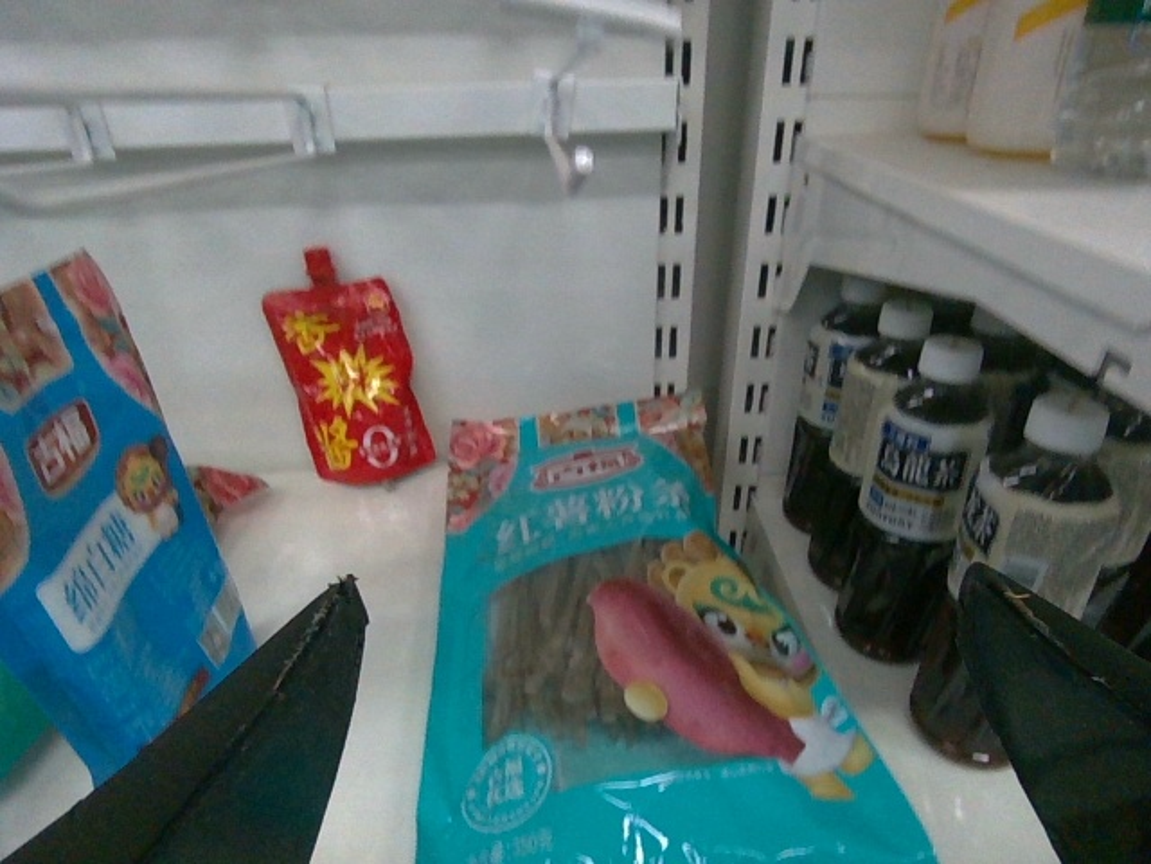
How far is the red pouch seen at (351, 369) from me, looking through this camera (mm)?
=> 528 mm.
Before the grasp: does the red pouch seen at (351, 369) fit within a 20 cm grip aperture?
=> Yes.
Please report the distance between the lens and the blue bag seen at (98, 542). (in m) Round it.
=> 0.29 m.
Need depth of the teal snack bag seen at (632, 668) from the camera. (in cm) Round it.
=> 34 cm.
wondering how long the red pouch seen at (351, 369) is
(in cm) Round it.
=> 18 cm.
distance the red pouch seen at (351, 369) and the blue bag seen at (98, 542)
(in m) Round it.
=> 0.26 m.
